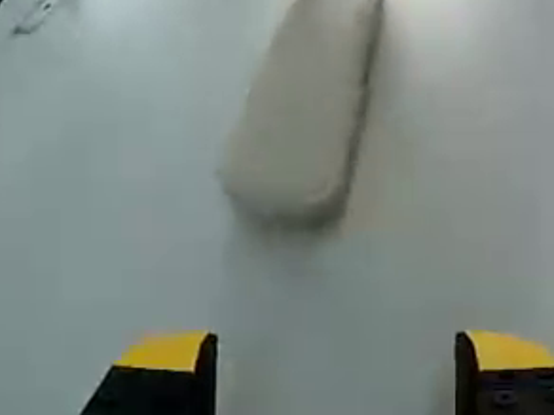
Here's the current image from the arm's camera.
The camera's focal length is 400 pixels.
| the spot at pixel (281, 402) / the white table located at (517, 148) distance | 18 cm. |
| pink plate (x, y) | No pink plate in view. |
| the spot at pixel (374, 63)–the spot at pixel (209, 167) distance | 12 cm. |
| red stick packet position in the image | No red stick packet visible. |
